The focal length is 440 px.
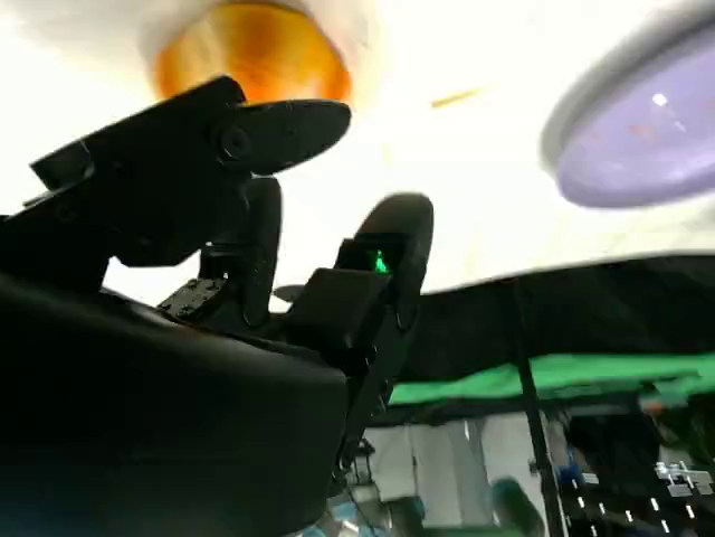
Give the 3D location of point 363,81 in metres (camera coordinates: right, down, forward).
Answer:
(0.003, -0.111, 0.252)

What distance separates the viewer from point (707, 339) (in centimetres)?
80.0

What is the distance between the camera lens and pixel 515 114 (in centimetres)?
29.2

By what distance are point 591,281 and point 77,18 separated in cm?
87.1

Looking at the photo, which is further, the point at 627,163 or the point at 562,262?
the point at 562,262

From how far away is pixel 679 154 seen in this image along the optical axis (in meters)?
0.346

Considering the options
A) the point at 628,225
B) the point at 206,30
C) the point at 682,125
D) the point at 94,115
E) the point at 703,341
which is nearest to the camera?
the point at 206,30

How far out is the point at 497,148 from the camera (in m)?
0.323

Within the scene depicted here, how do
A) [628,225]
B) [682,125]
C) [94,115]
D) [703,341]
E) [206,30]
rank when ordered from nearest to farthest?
[206,30], [94,115], [682,125], [628,225], [703,341]

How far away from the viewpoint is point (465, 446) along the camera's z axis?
5.463 ft

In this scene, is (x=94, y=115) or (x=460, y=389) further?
(x=460, y=389)

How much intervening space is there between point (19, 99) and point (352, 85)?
18.2 centimetres

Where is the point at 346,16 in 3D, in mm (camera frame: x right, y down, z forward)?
(-5, -126, 214)

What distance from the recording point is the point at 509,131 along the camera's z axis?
30.7 centimetres

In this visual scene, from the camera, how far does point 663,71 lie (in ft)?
0.783

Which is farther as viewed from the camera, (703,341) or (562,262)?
(703,341)

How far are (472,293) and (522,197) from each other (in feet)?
1.365

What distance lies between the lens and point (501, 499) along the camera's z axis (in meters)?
1.215

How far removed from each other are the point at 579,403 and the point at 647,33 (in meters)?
1.183

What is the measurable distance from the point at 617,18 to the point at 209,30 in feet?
0.694

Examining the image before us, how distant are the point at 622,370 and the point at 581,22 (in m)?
0.835

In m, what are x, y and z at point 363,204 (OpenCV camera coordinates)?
(0.005, -0.059, 0.378)

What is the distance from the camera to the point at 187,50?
215mm
